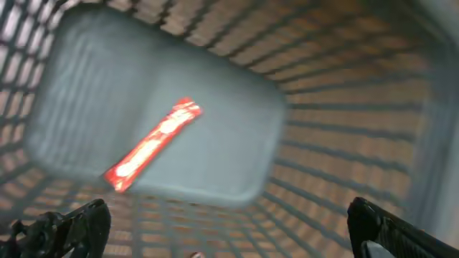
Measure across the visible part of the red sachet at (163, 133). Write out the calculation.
True span: about 16.2 cm
Endpoints: (112, 184), (195, 103)
Span in the image = sqrt((195 - 112)^2 + (184 - 103)^2) = 116 px
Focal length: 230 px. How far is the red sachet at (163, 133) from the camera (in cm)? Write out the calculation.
Distance from the camera = focal length * true span / span in the image = 230 * 16.2 / 116 = 32.1 cm
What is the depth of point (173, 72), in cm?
34.0
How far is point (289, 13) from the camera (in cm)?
22.4
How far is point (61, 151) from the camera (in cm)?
29.3
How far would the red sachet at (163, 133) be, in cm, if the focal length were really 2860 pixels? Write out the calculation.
Distance from the camera = focal length * true span / span in the image = 2860 * 16.2 / 116 = 399.4 cm
